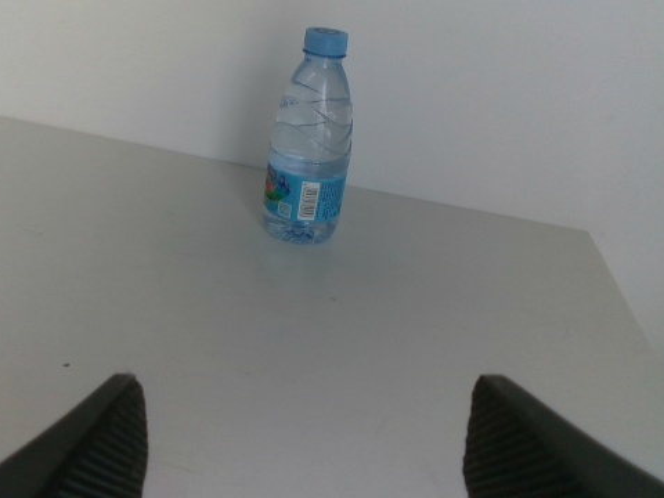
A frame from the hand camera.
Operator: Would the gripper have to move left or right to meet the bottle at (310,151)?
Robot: Right
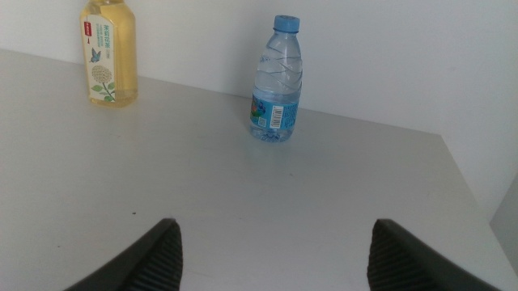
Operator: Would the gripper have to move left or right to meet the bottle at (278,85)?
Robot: Right
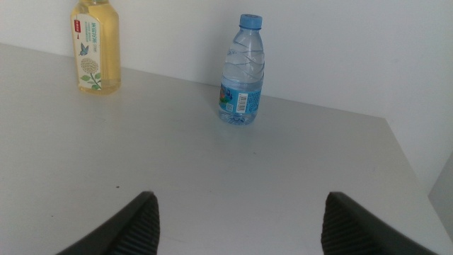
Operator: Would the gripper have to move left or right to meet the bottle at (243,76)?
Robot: Right
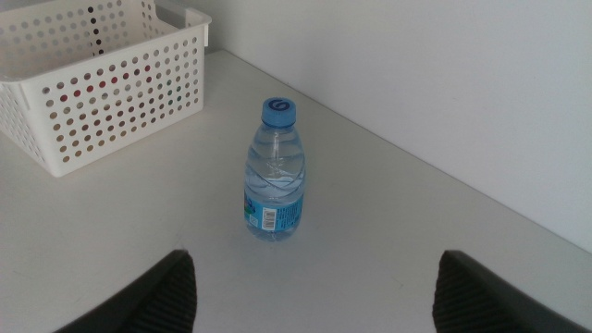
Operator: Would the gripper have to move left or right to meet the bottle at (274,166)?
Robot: Left
